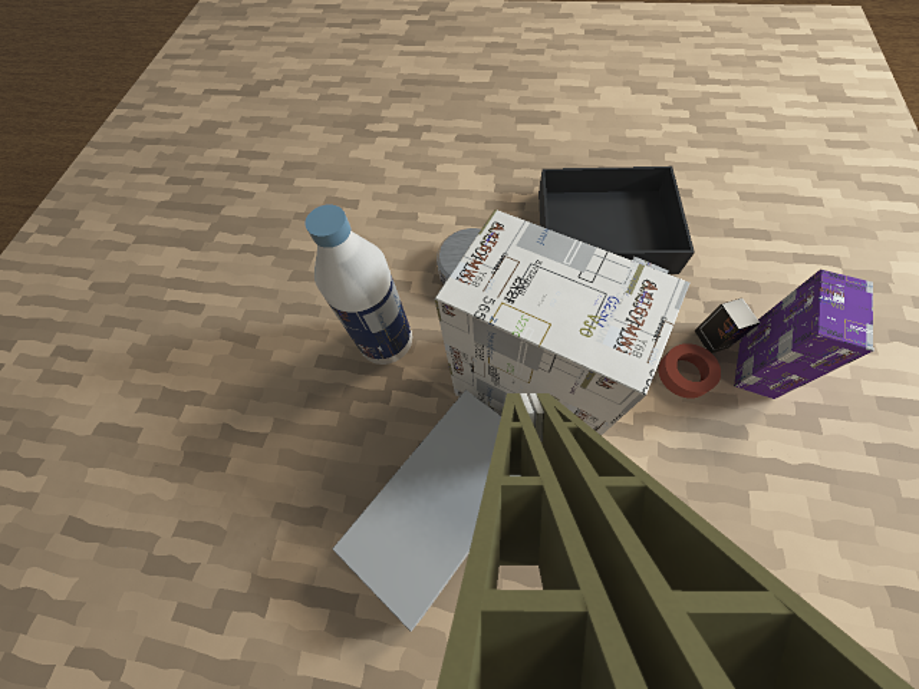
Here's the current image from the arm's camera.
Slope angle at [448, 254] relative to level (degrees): 1
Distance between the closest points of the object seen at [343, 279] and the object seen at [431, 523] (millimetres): 97
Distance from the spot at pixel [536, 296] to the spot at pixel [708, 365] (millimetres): 268
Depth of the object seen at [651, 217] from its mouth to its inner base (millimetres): 38
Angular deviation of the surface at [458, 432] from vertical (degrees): 90
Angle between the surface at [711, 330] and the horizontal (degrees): 90
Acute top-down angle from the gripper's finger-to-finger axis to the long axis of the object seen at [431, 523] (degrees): 51
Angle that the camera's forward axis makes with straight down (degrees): 26
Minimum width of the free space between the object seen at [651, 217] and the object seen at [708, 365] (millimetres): 102
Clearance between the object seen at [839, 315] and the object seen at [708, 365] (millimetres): 22
